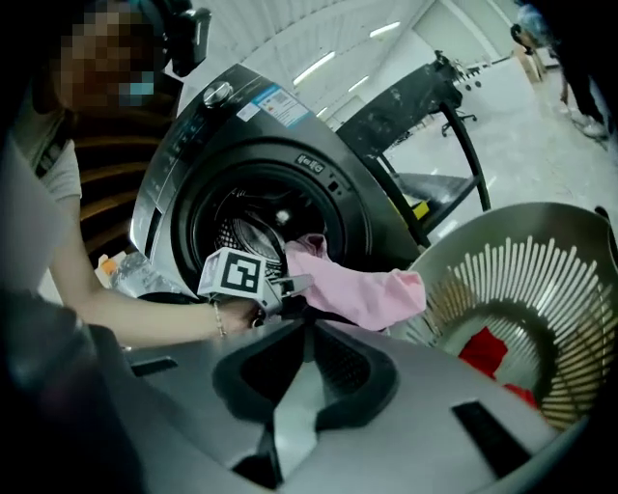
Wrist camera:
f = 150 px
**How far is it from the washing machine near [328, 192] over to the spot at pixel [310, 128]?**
approximately 13.4 cm

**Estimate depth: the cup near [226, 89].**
This photo doesn't show any cup.

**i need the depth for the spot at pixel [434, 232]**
approximately 52.6 cm

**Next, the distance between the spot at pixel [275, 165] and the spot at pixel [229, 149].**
approximately 10.1 cm

